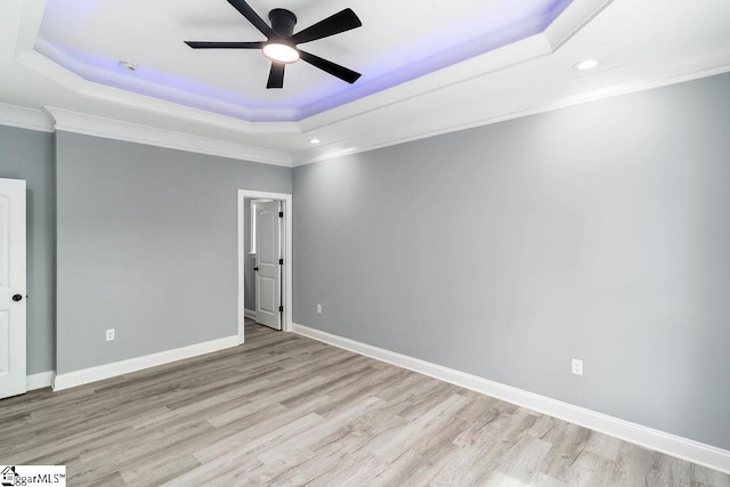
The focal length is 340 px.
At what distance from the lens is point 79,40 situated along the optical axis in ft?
8.49

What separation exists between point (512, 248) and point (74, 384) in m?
4.52

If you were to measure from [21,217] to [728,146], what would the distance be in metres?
5.67

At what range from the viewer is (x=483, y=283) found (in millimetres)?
3363

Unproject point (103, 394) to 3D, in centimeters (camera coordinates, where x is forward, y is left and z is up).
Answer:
(331, 252, -145)

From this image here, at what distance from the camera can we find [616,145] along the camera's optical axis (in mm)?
2625

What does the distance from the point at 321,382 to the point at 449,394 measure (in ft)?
4.30

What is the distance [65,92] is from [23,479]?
9.50ft

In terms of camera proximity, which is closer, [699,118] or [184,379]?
[699,118]

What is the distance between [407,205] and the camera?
13.0 ft

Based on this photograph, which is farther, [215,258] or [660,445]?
[215,258]

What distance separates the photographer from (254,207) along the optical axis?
622 centimetres

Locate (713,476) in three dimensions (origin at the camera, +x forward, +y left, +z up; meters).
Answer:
(2.19, -2.22, -1.48)

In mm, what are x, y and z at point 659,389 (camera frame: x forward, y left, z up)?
(2473, -2121, -1050)

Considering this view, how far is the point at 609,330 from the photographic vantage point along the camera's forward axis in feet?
8.79

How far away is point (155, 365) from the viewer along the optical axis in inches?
158

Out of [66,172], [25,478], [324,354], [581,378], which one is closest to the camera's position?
[25,478]

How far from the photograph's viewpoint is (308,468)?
2.27m

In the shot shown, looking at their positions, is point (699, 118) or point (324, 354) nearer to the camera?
point (699, 118)

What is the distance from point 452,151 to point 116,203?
3.65 m

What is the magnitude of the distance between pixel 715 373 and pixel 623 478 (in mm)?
939

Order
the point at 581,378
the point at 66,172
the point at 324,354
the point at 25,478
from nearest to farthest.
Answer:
the point at 25,478, the point at 581,378, the point at 66,172, the point at 324,354

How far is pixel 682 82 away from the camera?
2.38 metres
